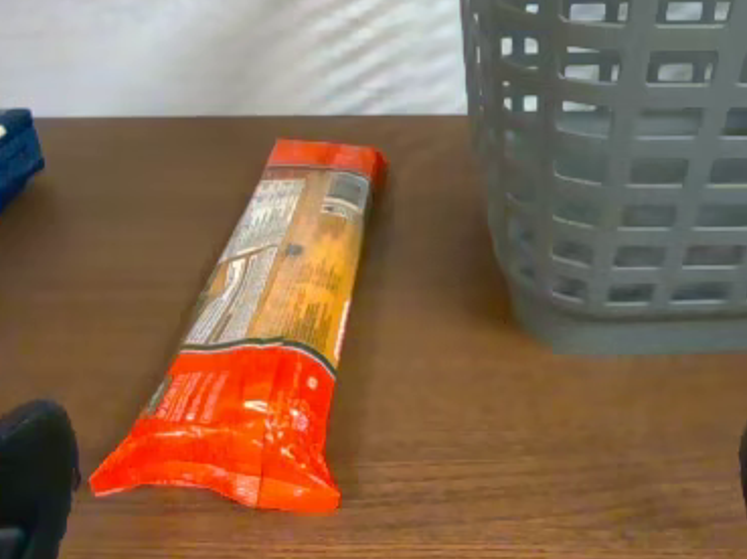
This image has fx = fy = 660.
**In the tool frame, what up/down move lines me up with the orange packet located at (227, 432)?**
5.0 inches down

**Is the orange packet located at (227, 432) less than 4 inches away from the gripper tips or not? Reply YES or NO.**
NO

